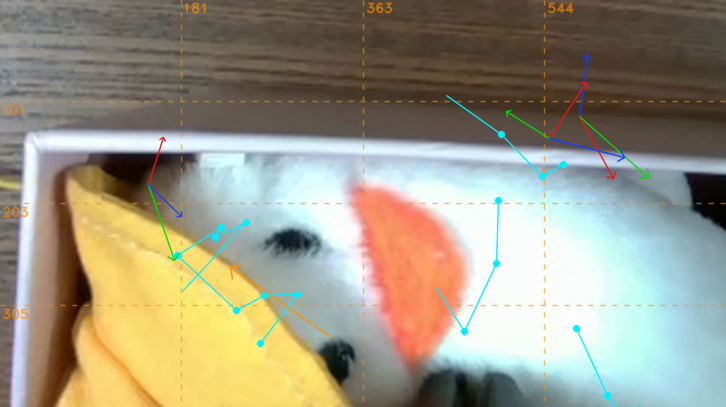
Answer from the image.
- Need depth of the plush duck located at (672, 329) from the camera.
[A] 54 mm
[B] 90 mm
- [B]
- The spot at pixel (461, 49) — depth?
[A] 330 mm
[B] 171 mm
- [B]
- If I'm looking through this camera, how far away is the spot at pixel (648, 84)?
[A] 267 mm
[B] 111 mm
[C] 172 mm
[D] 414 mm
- [C]
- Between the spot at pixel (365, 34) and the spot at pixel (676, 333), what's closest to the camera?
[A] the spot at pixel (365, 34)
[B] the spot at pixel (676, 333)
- [B]
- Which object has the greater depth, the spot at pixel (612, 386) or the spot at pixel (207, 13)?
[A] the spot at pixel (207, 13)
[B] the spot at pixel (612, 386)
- [A]
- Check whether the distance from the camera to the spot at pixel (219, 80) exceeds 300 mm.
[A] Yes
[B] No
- [B]
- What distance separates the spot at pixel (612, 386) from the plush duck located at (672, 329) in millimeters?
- 10 mm
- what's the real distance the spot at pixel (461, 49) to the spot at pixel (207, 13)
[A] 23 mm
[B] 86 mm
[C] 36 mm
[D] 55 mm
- [D]
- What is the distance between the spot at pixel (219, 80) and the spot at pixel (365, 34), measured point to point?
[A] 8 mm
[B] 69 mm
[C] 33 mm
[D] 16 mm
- [C]
